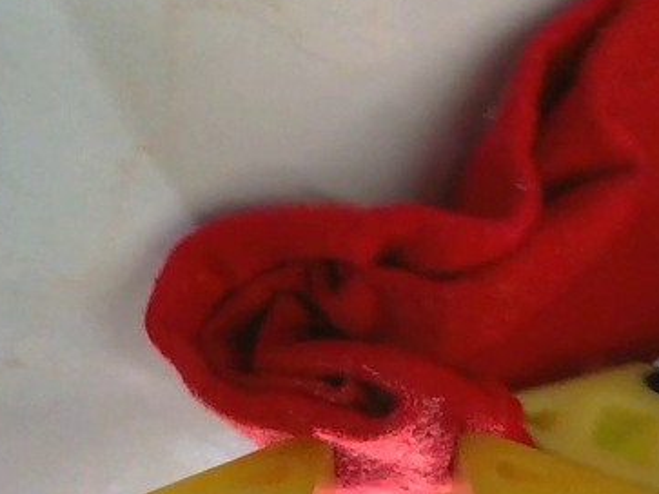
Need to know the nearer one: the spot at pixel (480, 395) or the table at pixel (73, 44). table at pixel (73, 44)
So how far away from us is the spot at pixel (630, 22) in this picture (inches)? 3.7
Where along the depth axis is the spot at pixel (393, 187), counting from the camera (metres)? 0.105
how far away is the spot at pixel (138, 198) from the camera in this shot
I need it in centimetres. 9.1
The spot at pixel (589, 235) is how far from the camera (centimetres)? 9.9
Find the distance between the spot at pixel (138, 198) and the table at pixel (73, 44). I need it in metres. 0.021
